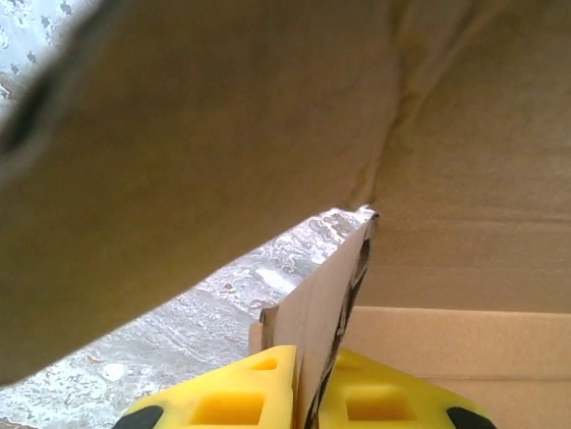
depth from camera for the surface at column 50, row 40
Options: 48.2 cm | 15.4 cm | 27.2 cm
48.2 cm
I'd like the distance from the camera to the surface at column 224, row 408.
Options: 7.2 cm | 29.6 cm | 60.1 cm | 14.6 cm
7.2 cm
I want to know how far the surface at column 215, row 391 is from the camera.
Options: 7.0 cm | 4.1 cm
7.0 cm
